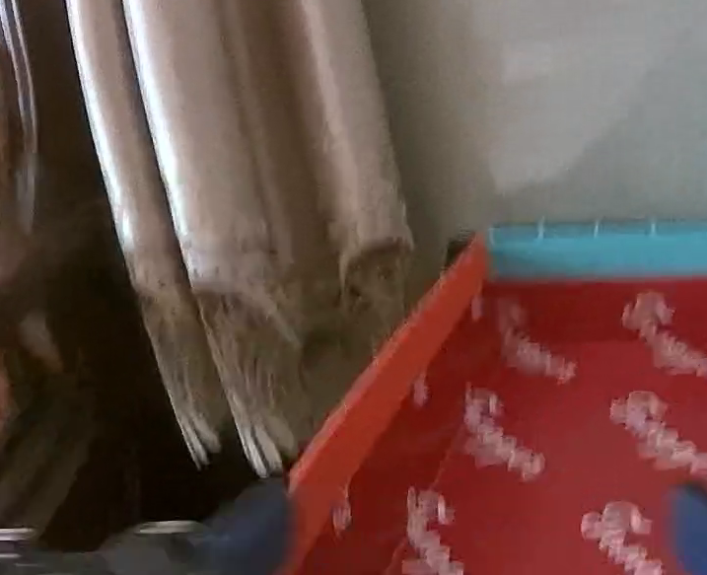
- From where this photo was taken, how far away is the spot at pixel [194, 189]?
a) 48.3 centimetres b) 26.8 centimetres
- a) 48.3 centimetres
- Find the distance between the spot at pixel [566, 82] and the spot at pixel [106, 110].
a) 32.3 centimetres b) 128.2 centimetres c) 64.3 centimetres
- a) 32.3 centimetres
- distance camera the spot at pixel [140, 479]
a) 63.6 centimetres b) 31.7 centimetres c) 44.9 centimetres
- a) 63.6 centimetres
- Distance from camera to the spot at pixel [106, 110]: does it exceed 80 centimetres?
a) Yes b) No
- b) No
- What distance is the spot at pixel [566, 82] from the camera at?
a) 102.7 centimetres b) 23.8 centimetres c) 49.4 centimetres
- c) 49.4 centimetres
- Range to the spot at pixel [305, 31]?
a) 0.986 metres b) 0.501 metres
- b) 0.501 metres
